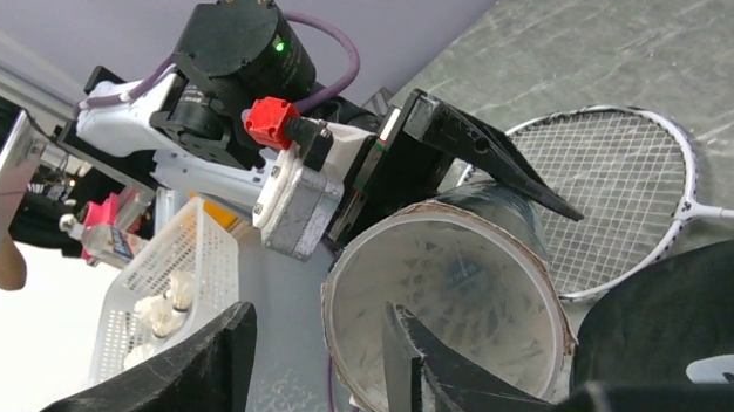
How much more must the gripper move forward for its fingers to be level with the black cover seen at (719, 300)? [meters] 0.123
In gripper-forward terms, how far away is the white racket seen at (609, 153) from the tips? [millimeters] 297
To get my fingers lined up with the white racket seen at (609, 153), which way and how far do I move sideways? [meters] 0.259 to the right
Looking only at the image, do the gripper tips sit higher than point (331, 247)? no
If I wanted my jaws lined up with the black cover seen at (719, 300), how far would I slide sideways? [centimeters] 27.5 to the right
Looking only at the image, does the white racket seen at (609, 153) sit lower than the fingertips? no
